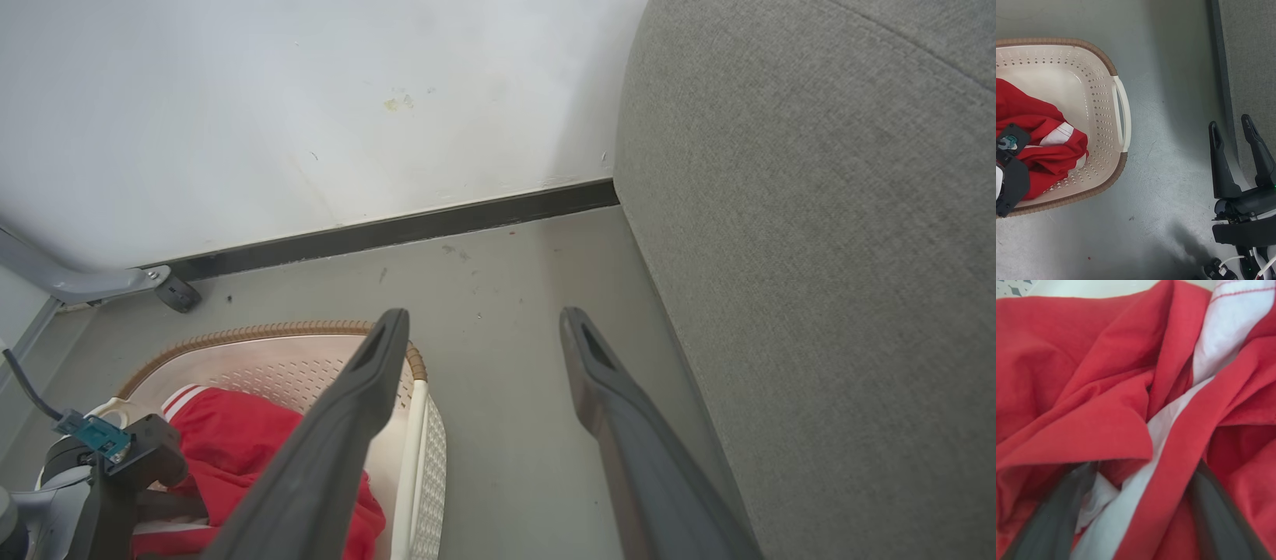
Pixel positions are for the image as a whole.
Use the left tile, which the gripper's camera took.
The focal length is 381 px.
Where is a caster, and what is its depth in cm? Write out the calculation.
Pixel: (178, 293)
Opposite edges: (164, 282), (193, 308)
Span in the image = √((193 - 164)² + (308 - 282)²) = 39 px
Actual span ≈ 5.5 cm
Depth = focal length × actual span / span in the image = 381 × 5.5 / 39 = 53.7 cm
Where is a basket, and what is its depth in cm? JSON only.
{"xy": [265, 336], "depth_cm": 33.4}
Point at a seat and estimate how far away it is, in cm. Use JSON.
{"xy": [817, 233], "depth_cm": 15.1}
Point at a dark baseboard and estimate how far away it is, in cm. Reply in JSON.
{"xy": [388, 230], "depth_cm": 56.0}
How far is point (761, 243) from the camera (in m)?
0.183
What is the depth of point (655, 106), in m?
0.285
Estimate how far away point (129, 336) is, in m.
0.582
